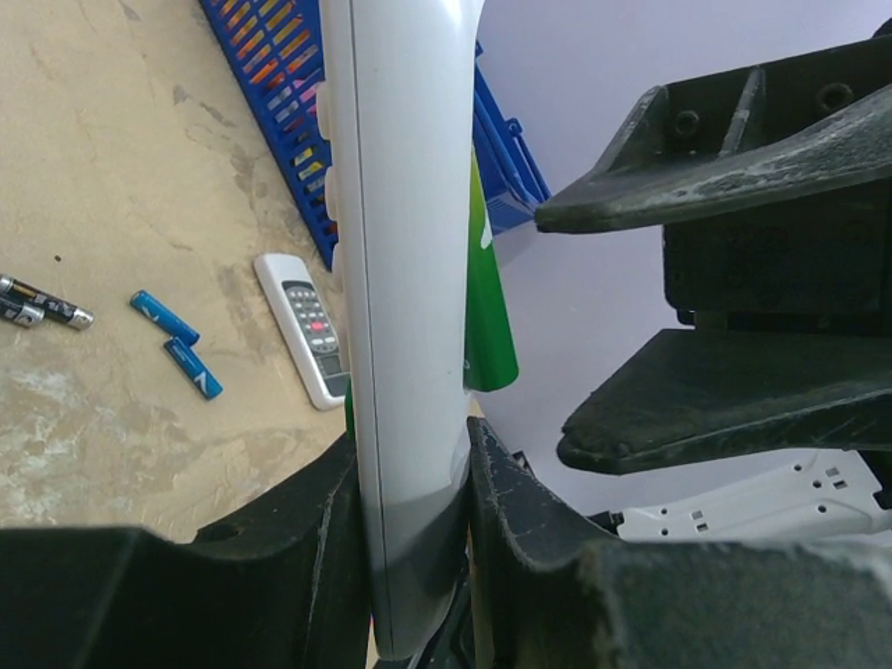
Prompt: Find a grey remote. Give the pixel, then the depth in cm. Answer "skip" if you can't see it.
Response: 307,328, 43.3 cm

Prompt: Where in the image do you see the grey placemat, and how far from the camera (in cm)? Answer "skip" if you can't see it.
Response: skip

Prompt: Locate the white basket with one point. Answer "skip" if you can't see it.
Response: skip

